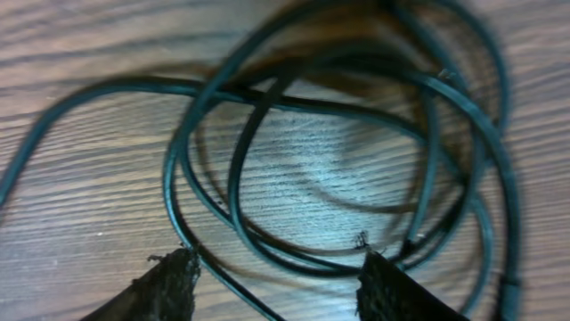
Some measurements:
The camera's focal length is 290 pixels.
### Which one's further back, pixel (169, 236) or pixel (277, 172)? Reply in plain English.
Pixel (169, 236) is deeper.

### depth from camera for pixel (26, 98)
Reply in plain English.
It's about 4.4in away.

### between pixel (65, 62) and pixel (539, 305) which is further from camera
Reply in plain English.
It's pixel (539, 305).

